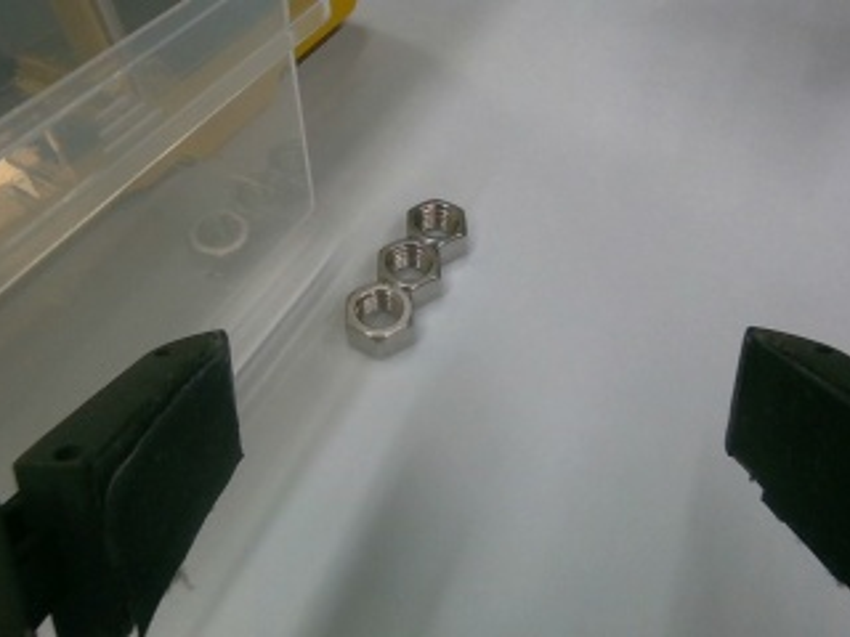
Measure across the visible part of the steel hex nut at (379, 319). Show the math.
True size ≈ 2.4 cm
Edge pixels: (379, 282), (379, 356)
Size in pixels = 356 - 282 = 74 px
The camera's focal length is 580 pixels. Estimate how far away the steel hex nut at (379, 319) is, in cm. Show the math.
Depth = focal length * true size / size in pixels = 580 * 2.4 / 74 = 18.8 cm
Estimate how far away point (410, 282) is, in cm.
18.8
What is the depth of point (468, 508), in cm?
15.7
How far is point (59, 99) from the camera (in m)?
0.086
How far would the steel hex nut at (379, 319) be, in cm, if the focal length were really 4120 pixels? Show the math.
Depth = focal length * true size / size in pixels = 4120 * 2.4 / 74 = 133.6 cm
